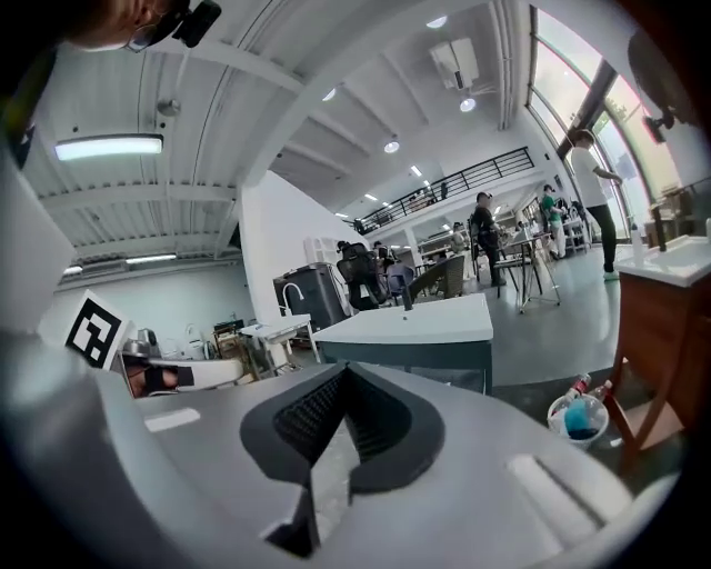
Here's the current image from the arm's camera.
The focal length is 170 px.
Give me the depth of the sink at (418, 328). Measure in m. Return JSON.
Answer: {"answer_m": 0.49}
